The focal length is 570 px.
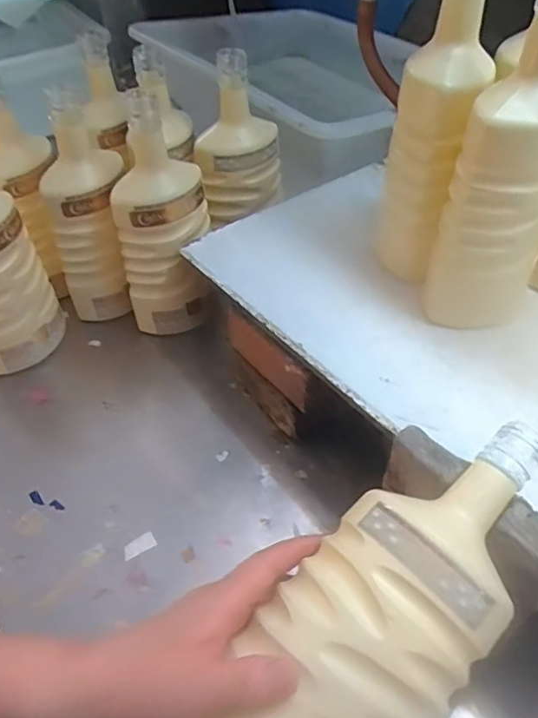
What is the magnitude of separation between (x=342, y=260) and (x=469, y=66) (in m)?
0.195

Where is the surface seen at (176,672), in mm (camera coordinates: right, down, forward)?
(-46, 155, 284)

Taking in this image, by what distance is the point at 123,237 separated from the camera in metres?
0.550

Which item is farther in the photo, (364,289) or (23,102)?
(23,102)

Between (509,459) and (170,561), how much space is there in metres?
0.278

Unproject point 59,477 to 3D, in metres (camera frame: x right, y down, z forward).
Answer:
(-0.190, 0.107, 0.517)

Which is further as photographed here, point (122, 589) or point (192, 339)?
point (192, 339)

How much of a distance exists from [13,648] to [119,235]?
1.203ft

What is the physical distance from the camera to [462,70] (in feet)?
1.354

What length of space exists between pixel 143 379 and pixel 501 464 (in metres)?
0.379

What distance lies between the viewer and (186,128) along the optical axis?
59.8 cm

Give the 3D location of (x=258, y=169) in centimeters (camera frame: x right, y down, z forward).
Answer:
(-1.2, -20.5, 61.5)

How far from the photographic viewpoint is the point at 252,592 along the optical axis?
12.59 inches

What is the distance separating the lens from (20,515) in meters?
0.492

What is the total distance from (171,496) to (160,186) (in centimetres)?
28.1

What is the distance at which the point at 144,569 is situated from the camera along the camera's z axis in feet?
1.515

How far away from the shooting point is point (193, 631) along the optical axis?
299 mm

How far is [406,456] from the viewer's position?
36.2 centimetres

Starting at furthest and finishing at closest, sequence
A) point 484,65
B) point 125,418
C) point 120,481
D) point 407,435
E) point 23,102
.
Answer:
point 23,102 → point 125,418 → point 120,481 → point 484,65 → point 407,435

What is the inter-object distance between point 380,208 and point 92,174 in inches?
10.96

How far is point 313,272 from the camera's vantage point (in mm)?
540

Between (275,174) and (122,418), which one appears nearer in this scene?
(122,418)

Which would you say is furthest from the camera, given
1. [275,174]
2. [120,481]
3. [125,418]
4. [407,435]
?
[275,174]
